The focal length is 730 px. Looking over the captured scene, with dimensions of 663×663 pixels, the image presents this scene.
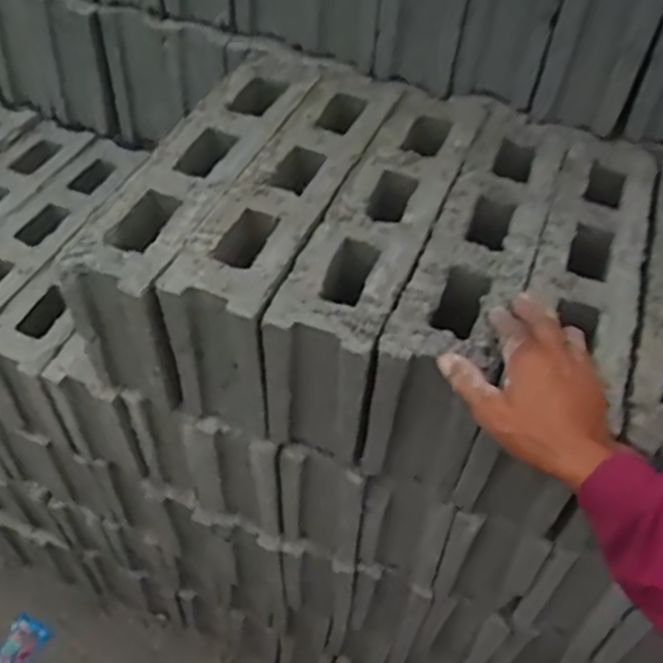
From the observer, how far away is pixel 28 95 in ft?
3.715

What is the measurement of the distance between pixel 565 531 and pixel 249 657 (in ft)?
2.917

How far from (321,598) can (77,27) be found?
0.860 m

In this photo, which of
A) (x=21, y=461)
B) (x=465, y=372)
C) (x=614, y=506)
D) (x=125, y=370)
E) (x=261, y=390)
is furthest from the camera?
(x=21, y=461)

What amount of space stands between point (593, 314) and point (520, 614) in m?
0.395

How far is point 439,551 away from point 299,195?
1.372 feet

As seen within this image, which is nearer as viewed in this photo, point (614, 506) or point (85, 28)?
point (614, 506)

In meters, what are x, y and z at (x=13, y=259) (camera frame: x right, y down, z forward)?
(-0.403, -0.091, 0.920)

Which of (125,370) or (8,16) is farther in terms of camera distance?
(8,16)

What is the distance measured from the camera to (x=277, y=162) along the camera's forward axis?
74.8cm

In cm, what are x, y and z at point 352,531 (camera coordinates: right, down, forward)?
(2.4, 23.2, 83.0)

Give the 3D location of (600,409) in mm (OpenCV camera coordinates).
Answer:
(200, 58, 540)

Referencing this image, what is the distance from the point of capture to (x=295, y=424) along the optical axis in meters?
0.729

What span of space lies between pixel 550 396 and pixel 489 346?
3.16 inches

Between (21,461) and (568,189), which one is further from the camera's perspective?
(21,461)

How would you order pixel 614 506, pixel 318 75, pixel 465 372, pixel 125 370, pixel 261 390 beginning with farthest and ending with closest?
pixel 318 75 > pixel 125 370 > pixel 261 390 > pixel 465 372 > pixel 614 506

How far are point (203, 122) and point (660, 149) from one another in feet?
1.605

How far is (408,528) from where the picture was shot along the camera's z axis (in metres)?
0.827

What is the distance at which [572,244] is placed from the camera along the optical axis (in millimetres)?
689

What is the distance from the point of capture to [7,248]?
0.936 metres

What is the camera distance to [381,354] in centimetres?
59.8

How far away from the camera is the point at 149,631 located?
140.1cm

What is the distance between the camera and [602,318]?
0.626 m
